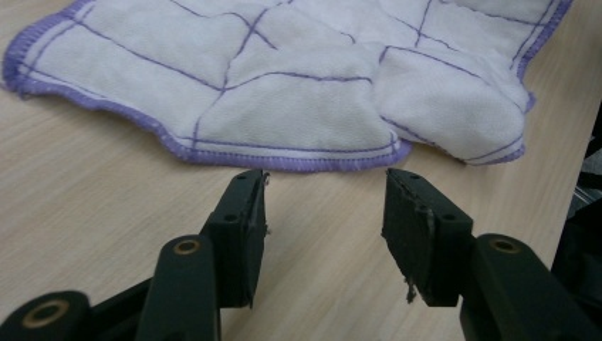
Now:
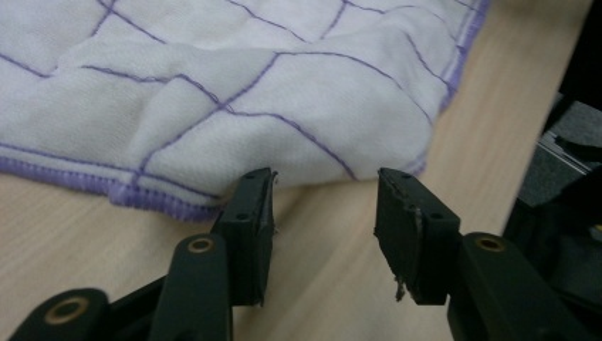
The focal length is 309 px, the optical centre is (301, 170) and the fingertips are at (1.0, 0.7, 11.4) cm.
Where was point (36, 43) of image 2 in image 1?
[210, 61]
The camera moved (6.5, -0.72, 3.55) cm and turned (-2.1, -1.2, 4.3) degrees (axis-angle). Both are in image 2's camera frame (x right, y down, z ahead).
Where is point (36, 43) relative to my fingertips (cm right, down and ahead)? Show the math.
Same point in image 1: (210, 61)
Lens distortion: small
Corrected for the turn = (210, 61) rotated by (2.1, 1.2, -4.3) degrees = (207, 56)
Disparity in x = 207 - 36 = 171 px
Pixels from centre = 207 - 301 = -94 px
Depth = (focal length * move right - pixels from centre * move ahead) / disparity = (309 * 6.5 - (-94) * 3.55) / 171 = (2008.5 - (-333.7)) / 171 = 2342.2 / 171 = 13.7 cm
Right of the camera ~ -11.9 cm
Down from the camera ~ -5.7 cm
Offset = (right, down, depth) - fingertips = (-11.9, -5.7, 13.7) - (1.0, 0.7, 11.4) = (-12.9, -6.4, 2.3) cm
Is that point where the fingertips would close? no
